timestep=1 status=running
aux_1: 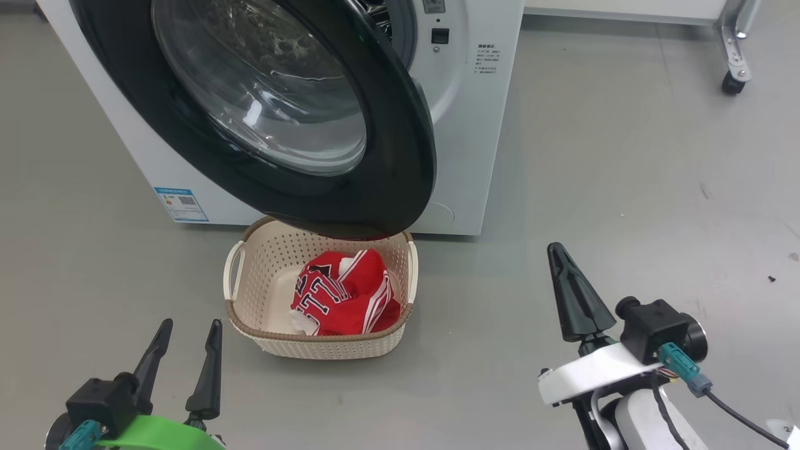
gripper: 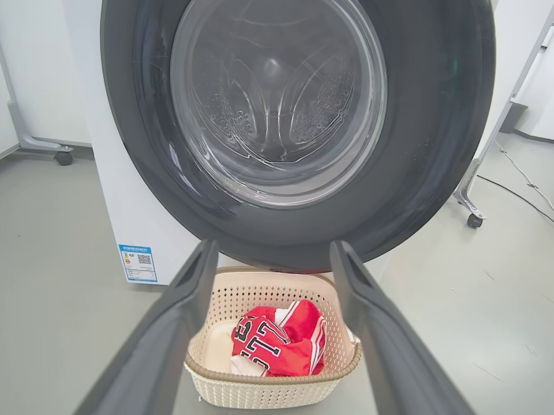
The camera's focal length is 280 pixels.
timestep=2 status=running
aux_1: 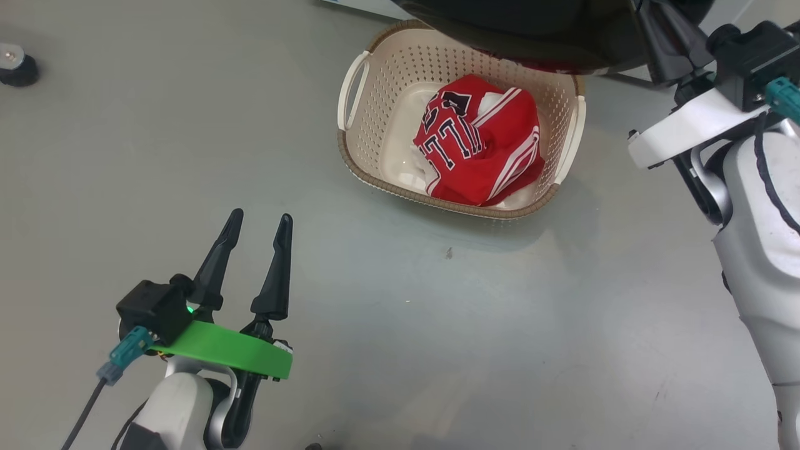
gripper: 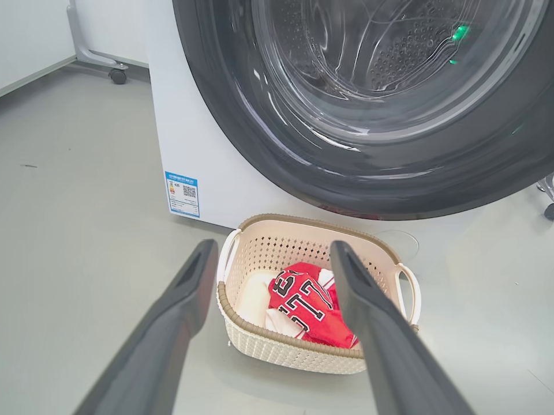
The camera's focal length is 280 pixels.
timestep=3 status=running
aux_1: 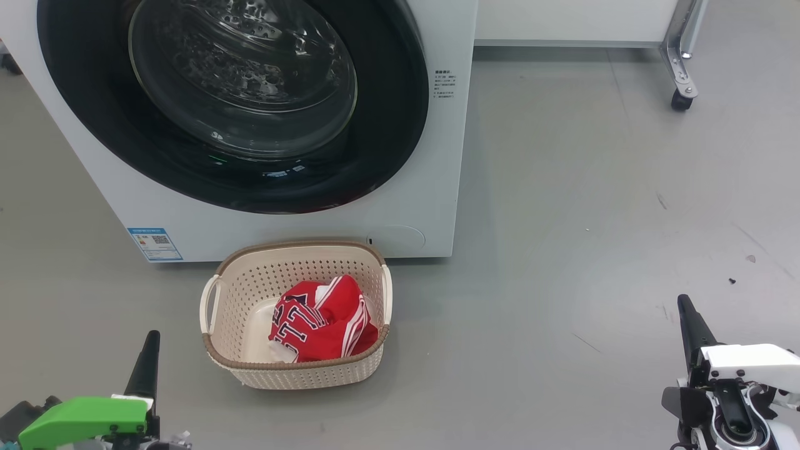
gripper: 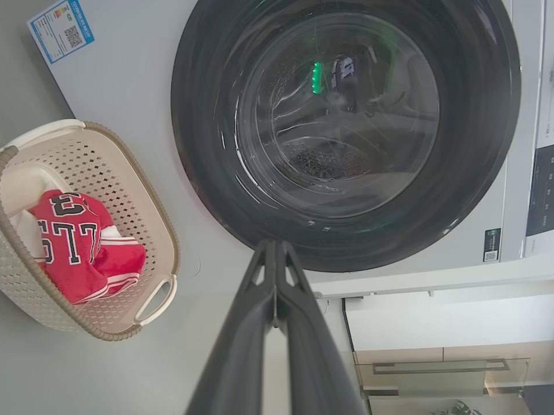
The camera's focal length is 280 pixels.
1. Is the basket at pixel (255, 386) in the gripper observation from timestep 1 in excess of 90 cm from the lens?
Nope
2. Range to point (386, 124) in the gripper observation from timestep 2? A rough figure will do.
Approximately 41 cm.
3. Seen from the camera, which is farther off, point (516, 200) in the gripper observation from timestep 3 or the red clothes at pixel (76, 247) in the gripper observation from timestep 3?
Point (516, 200) in the gripper observation from timestep 3 is deeper.
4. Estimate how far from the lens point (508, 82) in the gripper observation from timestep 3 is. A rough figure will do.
That's 34 cm.
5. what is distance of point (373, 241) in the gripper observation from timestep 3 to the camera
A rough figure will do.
Maybe 49 cm.
